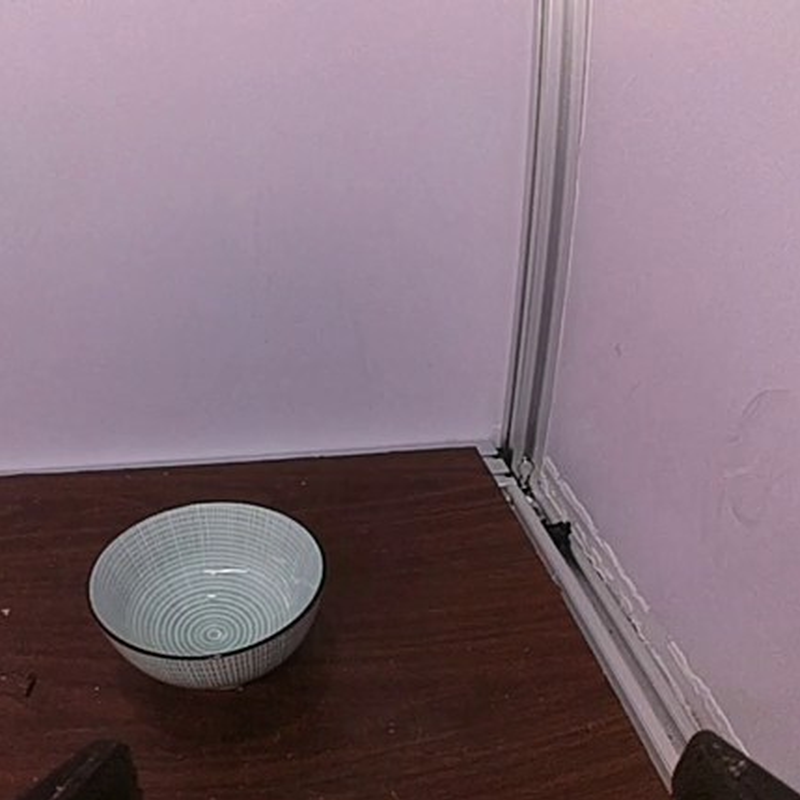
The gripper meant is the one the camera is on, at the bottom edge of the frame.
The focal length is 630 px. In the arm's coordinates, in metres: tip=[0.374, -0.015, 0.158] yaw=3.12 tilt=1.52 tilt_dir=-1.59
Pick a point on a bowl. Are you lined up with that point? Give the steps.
Bowl: pixel (207, 588)
Where the gripper would land if lowered straight down: below the picture
Error right in the picture ~ -0.097 m
Error up in the picture ~ 0.186 m
Picture right, in the arm's axes = (cos(yaw), sin(yaw)) = (cos(3.12), sin(3.12)) = (-1.000, 0.022)
Picture up, in the arm's axes = (-sin(yaw), cos(yaw)) = (-0.022, -1.000)
Move = error right * picture right + error up * picture up = -0.097 * (-1.000, 0.022) + 0.186 * (-0.022, -1.000) = (0.093, -0.188) m
Goal = tip + move = (0.374, -0.015) + (0.093, -0.188) = (0.467, -0.203) m
Distance to move = sqrt(0.093**2 + (-0.188)**2) = 0.210 m
Lined up (within 0.02 m)? 0.210 >= 0.02, so no
